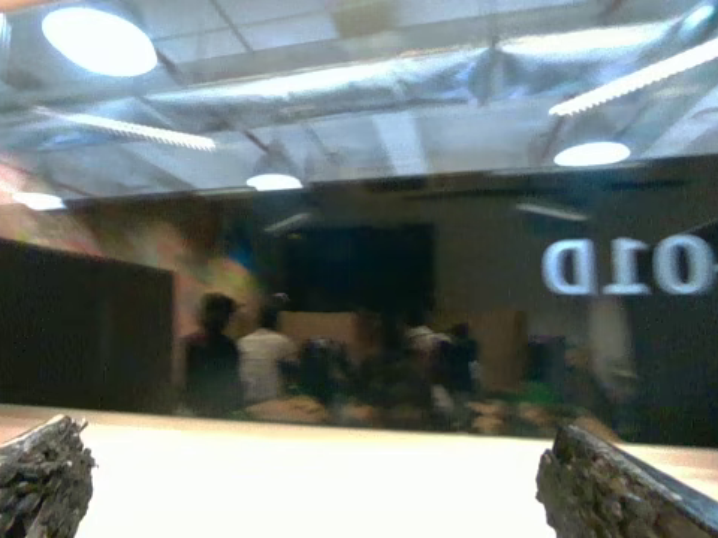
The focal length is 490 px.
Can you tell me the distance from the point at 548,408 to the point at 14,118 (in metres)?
3.726

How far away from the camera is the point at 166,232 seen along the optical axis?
3.228 ft

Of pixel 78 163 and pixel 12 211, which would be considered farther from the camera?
pixel 78 163

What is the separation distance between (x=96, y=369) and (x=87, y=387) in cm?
4.0

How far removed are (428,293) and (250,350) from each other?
34.6cm

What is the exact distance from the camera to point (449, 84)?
8.853 feet

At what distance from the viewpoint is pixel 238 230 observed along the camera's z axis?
949mm

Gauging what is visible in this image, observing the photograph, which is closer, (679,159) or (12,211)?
(679,159)

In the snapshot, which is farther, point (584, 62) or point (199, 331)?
point (584, 62)

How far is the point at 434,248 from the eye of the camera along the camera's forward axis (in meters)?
0.856

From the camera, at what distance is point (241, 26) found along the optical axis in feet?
8.326

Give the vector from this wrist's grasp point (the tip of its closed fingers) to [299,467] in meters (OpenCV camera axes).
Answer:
(-0.089, 0.287, 0.687)

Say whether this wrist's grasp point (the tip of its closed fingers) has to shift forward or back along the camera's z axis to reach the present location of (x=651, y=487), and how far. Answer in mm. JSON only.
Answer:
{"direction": "back", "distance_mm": 24}

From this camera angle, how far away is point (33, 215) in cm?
104.9

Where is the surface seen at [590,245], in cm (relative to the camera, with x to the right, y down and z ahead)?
(36.3, -3.7, 79.4)

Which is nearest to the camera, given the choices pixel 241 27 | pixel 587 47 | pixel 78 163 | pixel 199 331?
pixel 199 331

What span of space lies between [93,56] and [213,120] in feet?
2.911

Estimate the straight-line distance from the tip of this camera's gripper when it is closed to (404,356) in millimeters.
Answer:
756

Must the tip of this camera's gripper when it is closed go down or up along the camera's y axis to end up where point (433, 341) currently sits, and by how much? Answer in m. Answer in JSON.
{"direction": "down", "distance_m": 0.088}

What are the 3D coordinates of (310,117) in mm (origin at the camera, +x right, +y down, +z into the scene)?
(-302, -929, 2950)

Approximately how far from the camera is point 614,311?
2.538 ft

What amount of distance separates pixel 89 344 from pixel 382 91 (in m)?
2.262

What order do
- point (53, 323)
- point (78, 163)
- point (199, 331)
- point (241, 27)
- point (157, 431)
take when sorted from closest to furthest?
point (157, 431) < point (199, 331) < point (53, 323) < point (241, 27) < point (78, 163)

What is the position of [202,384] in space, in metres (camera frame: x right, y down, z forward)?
(-0.300, 0.222, 0.908)

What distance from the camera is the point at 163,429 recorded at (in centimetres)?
84.6

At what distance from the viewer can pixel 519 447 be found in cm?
74.2

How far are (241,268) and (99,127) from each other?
2.768 metres
